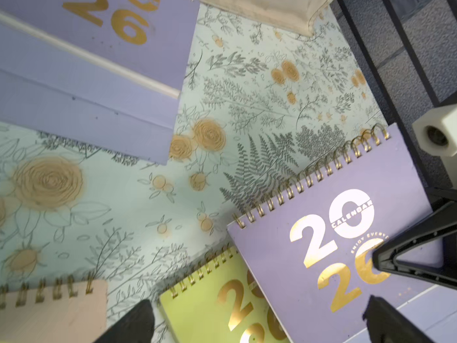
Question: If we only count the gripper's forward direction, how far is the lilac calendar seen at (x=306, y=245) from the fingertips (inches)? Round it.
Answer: 3 in

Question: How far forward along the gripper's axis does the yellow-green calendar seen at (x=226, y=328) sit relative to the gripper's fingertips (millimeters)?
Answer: 60 mm

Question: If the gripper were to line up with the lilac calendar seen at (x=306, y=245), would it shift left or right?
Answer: right

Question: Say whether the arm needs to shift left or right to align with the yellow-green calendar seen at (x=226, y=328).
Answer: left

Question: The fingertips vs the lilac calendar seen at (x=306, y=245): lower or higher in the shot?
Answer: lower

